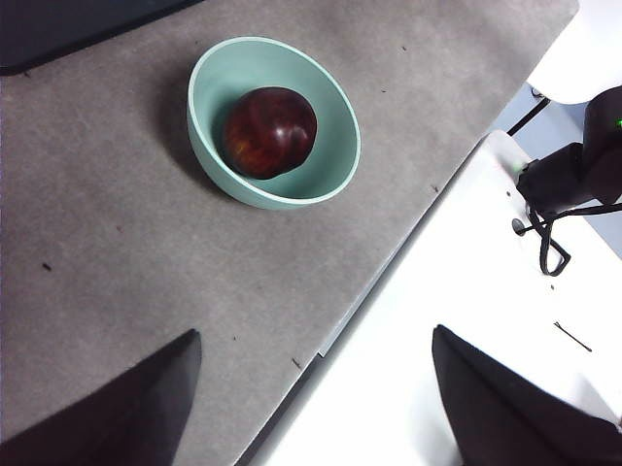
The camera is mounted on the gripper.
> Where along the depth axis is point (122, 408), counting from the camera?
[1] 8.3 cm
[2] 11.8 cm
1
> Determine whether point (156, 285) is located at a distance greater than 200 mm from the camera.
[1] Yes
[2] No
1
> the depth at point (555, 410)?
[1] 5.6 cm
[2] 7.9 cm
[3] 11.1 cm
2
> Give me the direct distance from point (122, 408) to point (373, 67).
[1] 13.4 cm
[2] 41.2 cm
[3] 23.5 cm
2
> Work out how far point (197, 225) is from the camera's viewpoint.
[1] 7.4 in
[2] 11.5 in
2
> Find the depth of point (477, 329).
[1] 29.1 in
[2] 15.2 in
2
